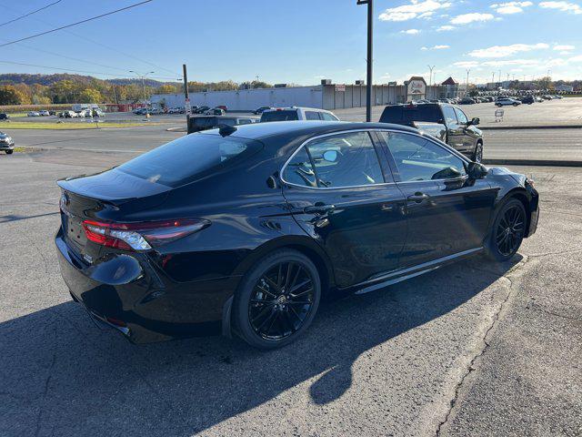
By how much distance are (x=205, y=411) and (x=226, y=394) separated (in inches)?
7.9

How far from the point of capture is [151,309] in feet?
9.12

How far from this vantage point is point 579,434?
2438 millimetres

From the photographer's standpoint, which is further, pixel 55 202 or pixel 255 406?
pixel 55 202

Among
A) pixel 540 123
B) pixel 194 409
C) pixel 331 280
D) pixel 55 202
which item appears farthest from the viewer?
pixel 540 123

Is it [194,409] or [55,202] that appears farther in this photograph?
[55,202]

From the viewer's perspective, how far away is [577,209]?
7.29 m

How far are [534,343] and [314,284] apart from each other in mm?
1727

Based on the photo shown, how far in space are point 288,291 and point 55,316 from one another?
2.13 meters

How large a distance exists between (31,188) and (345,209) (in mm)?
9400

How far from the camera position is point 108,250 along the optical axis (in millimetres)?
2795

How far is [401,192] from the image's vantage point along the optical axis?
3.87 metres

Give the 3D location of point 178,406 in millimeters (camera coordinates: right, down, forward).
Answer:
(-690, 1153, 2709)

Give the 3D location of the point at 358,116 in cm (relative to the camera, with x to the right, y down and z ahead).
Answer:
(784, -1174, 5106)

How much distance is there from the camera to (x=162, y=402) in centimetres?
274

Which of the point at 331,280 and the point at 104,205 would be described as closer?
the point at 104,205

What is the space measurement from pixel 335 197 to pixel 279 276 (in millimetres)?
765

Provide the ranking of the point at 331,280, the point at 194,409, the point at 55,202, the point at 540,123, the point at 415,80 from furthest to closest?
the point at 540,123, the point at 415,80, the point at 55,202, the point at 331,280, the point at 194,409

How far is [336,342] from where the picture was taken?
135 inches

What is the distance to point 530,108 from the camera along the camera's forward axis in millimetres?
67938

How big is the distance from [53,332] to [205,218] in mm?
1791

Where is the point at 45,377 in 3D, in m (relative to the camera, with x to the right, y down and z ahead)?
(-1.66, 1.08, 2.99)

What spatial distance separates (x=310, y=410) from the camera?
2664mm
